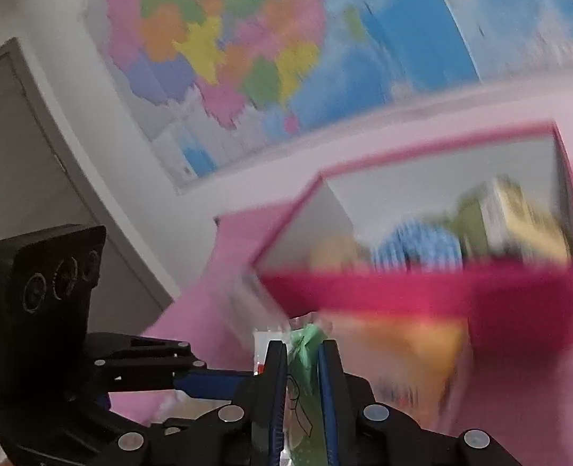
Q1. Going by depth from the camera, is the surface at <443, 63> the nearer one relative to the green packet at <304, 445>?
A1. No

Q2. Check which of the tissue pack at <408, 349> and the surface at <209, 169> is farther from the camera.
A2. The surface at <209, 169>

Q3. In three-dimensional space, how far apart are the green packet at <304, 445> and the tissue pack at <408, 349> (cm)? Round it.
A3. Approximately 10 cm

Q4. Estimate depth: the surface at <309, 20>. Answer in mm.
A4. Approximately 334 mm

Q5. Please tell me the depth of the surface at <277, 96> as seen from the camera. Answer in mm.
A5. Approximately 445 mm

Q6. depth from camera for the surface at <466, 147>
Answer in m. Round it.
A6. Approximately 0.27 m

